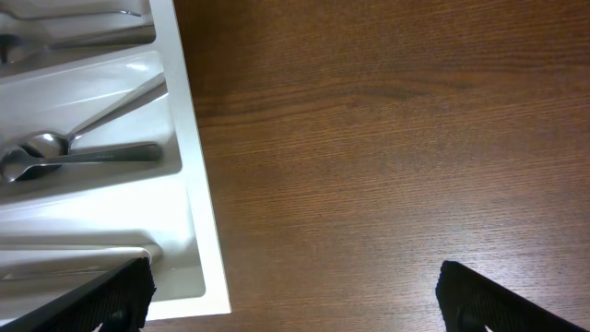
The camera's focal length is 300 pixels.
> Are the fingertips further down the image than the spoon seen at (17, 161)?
Yes.
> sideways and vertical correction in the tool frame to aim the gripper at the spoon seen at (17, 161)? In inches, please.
Move the gripper 10.8 inches left and 1.9 inches down.
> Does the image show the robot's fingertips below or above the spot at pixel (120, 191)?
The robot's fingertips appear below the spot at pixel (120, 191) in the image.
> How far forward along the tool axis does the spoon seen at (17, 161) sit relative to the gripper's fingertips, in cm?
About 19.5 centimeters along the axis.
